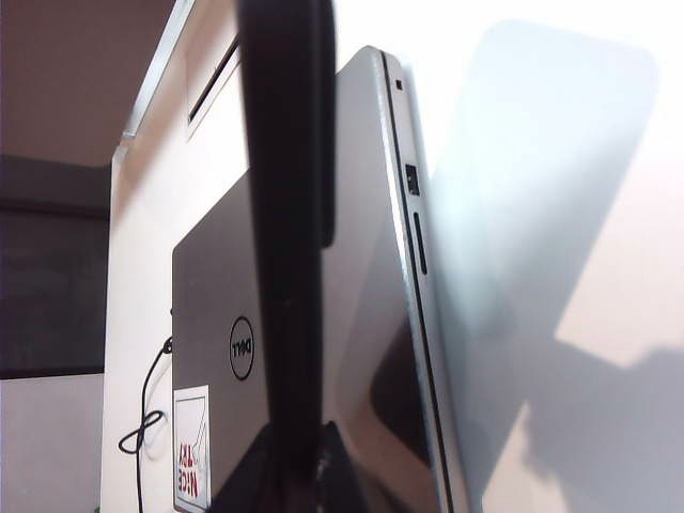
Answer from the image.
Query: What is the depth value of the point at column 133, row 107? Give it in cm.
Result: 71.6cm.
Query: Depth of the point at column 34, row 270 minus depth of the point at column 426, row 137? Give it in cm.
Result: 180.2cm.
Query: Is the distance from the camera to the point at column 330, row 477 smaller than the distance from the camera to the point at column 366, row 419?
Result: Yes.
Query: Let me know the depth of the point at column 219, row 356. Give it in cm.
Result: 34.1cm.
